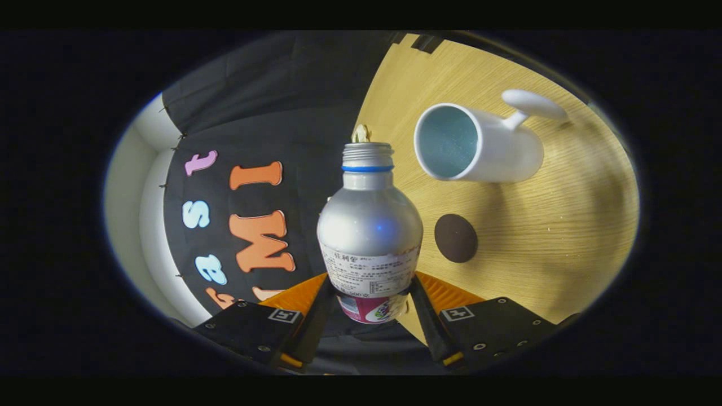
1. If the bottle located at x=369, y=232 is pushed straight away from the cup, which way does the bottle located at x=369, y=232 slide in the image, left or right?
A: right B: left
B
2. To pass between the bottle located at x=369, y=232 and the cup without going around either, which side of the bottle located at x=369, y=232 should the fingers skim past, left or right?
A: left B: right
B
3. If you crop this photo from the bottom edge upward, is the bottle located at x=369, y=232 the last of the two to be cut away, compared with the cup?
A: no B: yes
A
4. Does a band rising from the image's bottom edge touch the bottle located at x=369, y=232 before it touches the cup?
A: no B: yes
B
